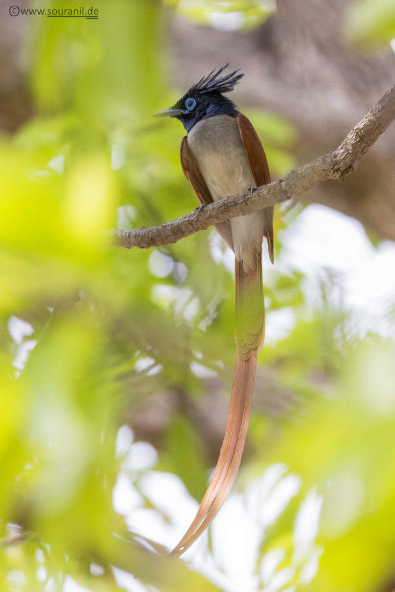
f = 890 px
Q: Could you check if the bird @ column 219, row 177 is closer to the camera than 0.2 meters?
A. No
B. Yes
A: A
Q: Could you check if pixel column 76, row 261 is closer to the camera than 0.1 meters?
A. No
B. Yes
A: A
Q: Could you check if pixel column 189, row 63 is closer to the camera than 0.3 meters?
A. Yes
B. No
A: B
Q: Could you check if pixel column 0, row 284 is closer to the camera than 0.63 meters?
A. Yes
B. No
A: A
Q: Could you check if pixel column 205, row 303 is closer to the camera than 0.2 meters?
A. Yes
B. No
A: B
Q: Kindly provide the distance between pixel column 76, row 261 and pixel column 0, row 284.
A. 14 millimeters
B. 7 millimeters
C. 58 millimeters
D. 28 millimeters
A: D
